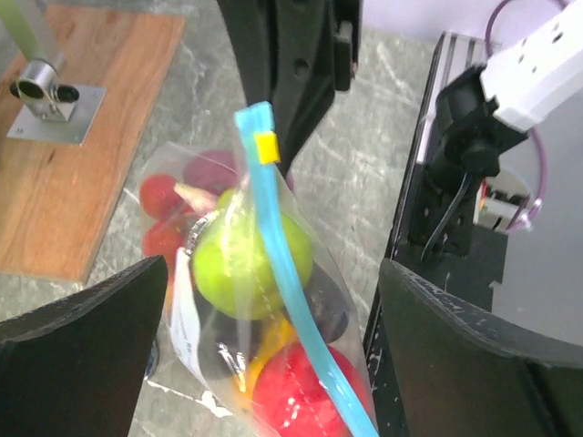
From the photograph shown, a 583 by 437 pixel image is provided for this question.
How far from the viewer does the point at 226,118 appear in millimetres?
538

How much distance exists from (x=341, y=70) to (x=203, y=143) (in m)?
0.323

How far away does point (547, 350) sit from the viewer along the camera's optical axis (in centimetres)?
6.7

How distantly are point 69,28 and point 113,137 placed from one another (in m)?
0.240

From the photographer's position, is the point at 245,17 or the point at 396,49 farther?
the point at 396,49

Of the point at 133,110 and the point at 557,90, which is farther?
the point at 133,110

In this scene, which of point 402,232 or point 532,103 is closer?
point 532,103

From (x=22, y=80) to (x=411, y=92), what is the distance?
50.3 centimetres

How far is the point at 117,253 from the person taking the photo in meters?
0.440

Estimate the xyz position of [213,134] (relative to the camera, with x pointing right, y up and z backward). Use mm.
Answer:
(-104, 112, -525)

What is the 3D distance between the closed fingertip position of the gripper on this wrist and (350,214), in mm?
335

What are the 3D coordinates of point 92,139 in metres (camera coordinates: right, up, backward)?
(-0.254, 0.100, -0.497)

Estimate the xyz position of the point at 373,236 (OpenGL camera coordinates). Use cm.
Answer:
(9.7, -2.1, -46.3)

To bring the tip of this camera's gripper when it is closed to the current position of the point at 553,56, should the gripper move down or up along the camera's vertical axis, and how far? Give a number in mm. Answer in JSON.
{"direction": "up", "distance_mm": 146}

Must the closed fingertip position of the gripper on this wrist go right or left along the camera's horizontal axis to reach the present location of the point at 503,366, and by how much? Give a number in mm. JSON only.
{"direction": "right", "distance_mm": 41}

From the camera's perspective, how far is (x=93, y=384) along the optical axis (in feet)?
0.297

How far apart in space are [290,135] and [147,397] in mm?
300

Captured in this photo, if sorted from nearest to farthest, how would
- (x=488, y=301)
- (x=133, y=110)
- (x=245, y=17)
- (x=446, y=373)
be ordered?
(x=446, y=373)
(x=245, y=17)
(x=488, y=301)
(x=133, y=110)

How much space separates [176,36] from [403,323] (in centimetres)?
61.1

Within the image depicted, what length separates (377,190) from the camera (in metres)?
0.492

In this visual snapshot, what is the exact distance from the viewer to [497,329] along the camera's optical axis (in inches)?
3.30

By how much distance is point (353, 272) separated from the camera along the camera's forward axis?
1.445 ft

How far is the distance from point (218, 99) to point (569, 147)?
19.18 inches

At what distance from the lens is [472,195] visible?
461 millimetres

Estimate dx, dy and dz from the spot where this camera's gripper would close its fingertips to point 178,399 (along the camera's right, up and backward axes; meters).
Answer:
(-0.101, -0.155, -0.224)

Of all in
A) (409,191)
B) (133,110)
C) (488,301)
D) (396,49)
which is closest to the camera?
(488,301)

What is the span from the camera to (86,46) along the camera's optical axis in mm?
577
